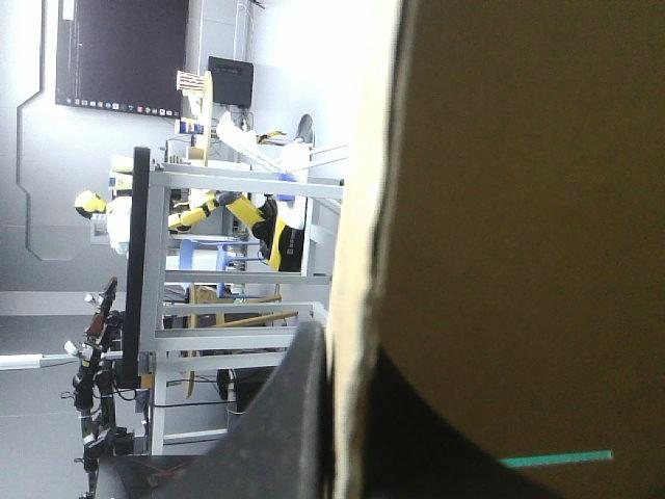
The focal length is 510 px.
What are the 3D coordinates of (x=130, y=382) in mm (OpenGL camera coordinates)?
(-643, -515, -1684)

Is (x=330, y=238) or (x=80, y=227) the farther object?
(x=80, y=227)

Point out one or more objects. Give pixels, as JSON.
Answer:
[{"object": "board", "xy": [520, 208]}]

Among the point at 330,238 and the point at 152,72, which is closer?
the point at 330,238

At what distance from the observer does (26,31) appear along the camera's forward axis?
489.9 centimetres

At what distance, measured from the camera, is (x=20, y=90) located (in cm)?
499.8

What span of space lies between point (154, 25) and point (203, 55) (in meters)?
0.528

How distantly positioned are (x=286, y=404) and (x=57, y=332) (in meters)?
5.290

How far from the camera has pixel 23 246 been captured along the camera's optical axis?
5281mm

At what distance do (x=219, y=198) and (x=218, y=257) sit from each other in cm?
142.6

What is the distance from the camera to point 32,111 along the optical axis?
5.035m

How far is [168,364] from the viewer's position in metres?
1.770

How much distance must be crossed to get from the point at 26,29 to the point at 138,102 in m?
1.155

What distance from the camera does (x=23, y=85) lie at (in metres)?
4.992

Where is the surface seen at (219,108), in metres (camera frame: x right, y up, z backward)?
(-1.139, 1.211, -5.402)

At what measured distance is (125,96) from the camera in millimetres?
5200

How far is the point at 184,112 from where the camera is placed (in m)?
5.372

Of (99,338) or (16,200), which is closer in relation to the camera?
(99,338)
